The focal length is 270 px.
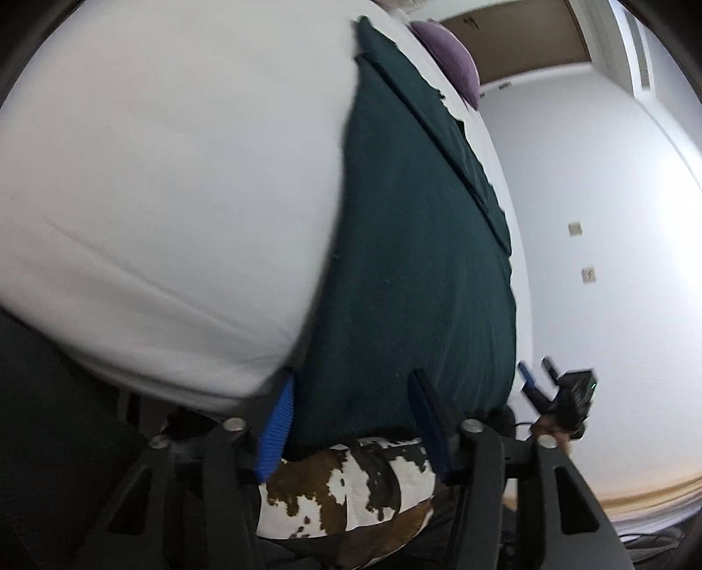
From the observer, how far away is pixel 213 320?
0.089 metres

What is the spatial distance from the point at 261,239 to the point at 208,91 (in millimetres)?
78

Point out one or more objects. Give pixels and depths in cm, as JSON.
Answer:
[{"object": "white bed", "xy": [167, 184], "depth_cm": 7.2}, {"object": "cowhide rug", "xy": [347, 491], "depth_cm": 18.0}, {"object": "dark green garment", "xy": [408, 246], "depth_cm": 17.9}]

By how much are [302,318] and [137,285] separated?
0.071 m

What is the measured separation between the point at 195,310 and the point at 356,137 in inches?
5.76

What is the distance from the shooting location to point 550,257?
1356 mm

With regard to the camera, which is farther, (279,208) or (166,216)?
(279,208)

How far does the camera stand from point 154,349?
7.2 centimetres

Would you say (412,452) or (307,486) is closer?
(307,486)

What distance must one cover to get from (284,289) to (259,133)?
0.245 feet

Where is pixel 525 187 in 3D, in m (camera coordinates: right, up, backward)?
(1.281, 0.857, -1.567)

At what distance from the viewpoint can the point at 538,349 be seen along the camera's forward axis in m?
1.313

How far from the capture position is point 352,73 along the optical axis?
0.175 meters

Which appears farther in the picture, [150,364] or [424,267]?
[424,267]

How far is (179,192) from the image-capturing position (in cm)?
7.6

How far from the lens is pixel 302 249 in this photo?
11.9cm

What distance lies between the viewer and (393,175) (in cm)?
18.1

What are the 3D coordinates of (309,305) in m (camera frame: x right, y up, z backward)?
(-0.019, -0.001, -0.121)
